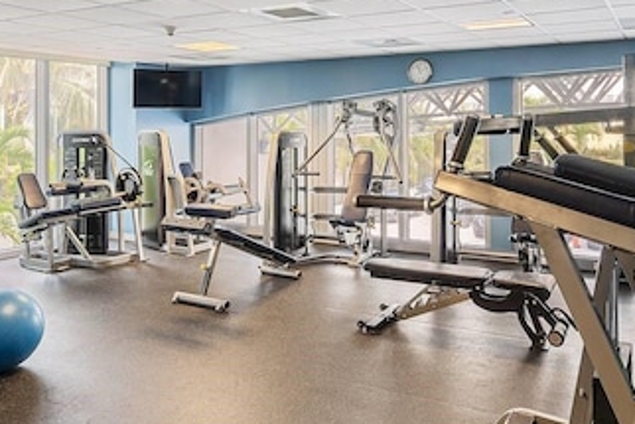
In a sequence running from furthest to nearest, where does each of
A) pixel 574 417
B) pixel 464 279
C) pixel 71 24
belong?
pixel 71 24
pixel 464 279
pixel 574 417

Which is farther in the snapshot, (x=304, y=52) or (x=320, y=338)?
(x=304, y=52)

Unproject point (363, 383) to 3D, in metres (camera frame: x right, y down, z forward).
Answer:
(0.27, 0.98, 4.08)

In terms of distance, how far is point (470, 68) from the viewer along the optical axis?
326 inches

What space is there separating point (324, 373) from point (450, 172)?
256cm

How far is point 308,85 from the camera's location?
9.44 meters

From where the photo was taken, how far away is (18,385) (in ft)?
13.1

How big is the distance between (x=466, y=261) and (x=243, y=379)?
14.6 ft

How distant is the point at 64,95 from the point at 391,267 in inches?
232

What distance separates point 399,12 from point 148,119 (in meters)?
4.97

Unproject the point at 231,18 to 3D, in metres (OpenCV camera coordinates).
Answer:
(-0.67, -1.51, 5.96)

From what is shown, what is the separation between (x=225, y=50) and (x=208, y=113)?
7.19ft

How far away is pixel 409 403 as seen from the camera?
374 centimetres

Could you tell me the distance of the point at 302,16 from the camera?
5.91m

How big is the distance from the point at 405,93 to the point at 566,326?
476 centimetres

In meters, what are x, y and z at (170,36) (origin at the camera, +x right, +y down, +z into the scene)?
(-1.34, -1.59, 6.93)

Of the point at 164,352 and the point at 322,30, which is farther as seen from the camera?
the point at 322,30

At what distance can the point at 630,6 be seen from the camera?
545 cm

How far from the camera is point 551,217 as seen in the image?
1.63m

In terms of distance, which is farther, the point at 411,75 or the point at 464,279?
the point at 411,75

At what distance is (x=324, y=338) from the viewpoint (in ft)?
16.7

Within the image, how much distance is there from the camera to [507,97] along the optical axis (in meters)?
8.22

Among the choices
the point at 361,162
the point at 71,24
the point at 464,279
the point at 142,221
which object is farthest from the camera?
the point at 142,221
